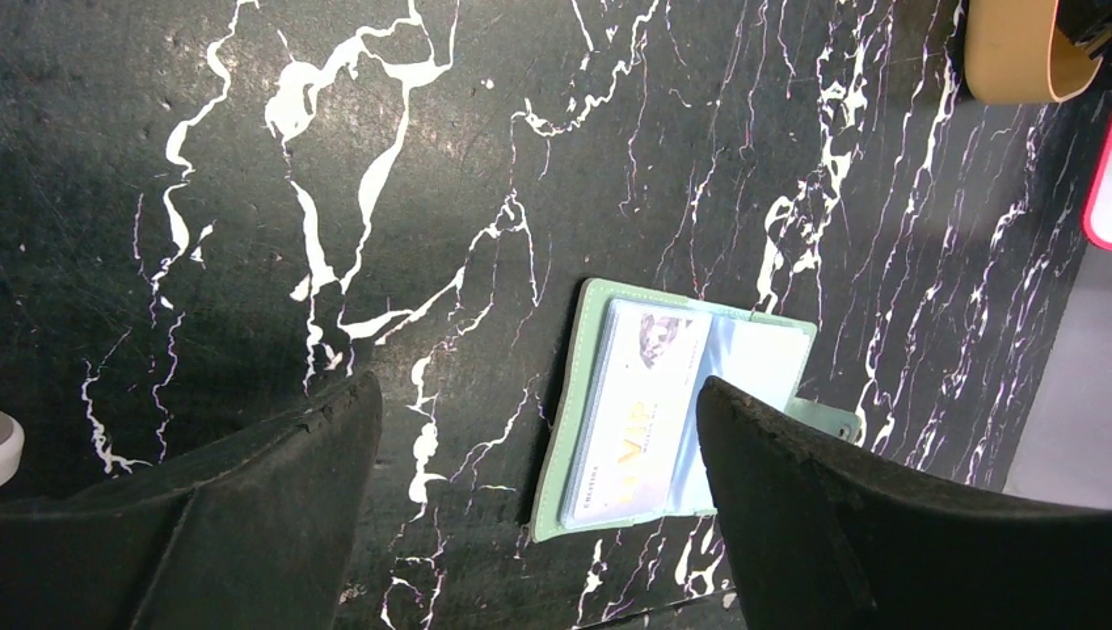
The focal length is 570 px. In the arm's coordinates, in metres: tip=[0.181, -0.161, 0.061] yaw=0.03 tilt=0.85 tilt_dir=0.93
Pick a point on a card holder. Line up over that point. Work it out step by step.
Card holder: at (675, 399)
Where the gripper would land: (453, 344)
Offset right in the image ≈ 0.098 m
Offset up in the image ≈ -0.038 m
Image right, in the arm's axes = (cos(yaw), sin(yaw)) = (cos(0.03), sin(0.03)) = (1.000, 0.030)
Image up, in the arm's axes = (-sin(yaw), cos(yaw)) = (-0.030, 1.000)
Move = offset right × image right + offset up × image up = 0.098 × (1.000, 0.030) + (-0.038) × (-0.030, 1.000) = (0.099, -0.035) m
Goal = tip + move = (0.181, -0.161) + (0.099, -0.035) = (0.280, -0.196) m
Length of the move = √(0.099² + (-0.035)²) = 0.105 m
Lined up before the move (within 0.02 m)? 0.105 ≥ 0.02, so no
